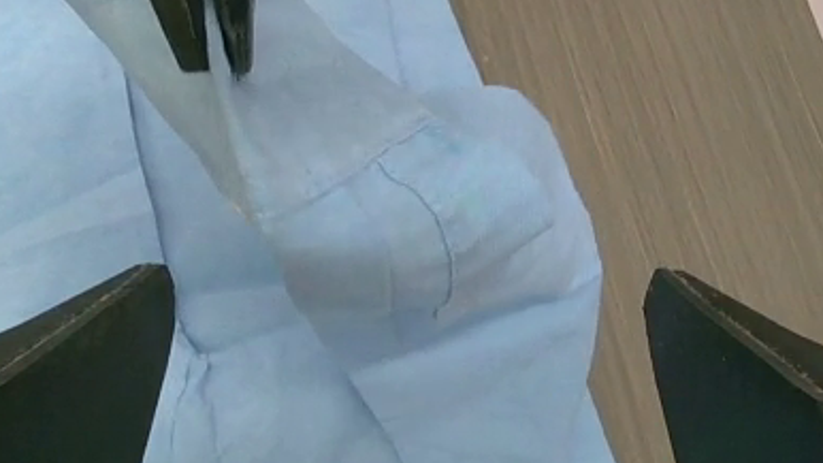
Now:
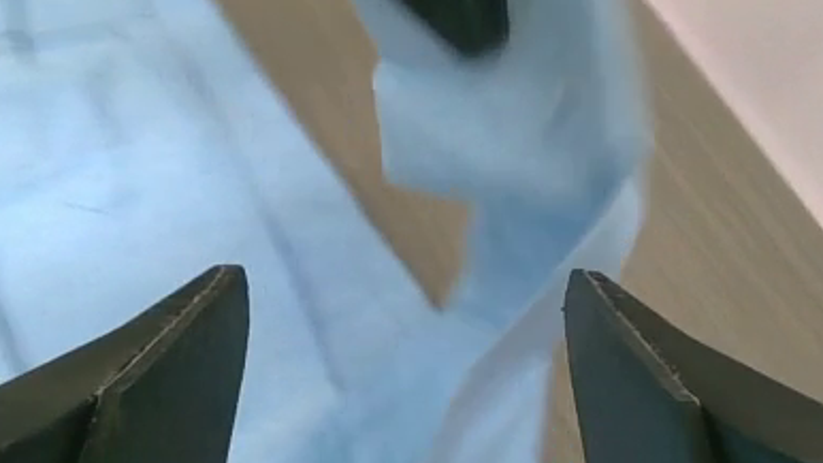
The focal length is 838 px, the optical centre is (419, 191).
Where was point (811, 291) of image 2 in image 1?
out of view
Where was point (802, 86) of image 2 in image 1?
out of view
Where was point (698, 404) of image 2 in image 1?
on the gripper
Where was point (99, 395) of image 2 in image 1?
on the gripper
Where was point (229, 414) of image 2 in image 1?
on the gripper
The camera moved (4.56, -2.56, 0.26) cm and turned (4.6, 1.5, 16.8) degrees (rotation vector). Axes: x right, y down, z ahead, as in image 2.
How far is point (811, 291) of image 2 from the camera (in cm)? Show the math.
Same point in image 1: out of view, so can't triangulate
Depth by eye ≈ 49.4 cm
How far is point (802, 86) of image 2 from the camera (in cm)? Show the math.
Same point in image 1: out of view, so can't triangulate
Depth by eye ≈ 51.5 cm
